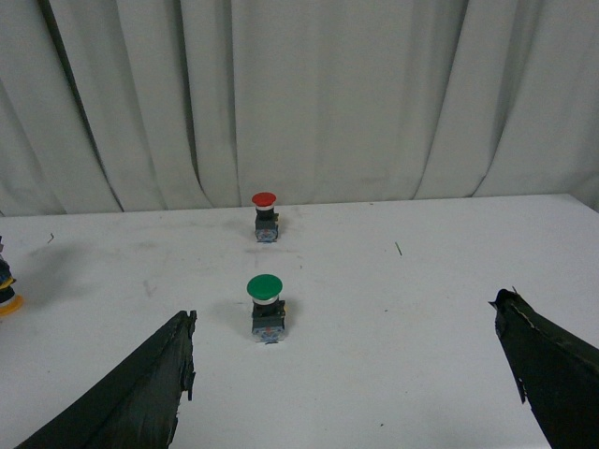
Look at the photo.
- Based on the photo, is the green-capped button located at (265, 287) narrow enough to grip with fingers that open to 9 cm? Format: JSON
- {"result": true}
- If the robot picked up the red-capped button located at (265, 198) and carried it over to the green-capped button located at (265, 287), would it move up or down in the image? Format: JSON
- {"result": "down"}
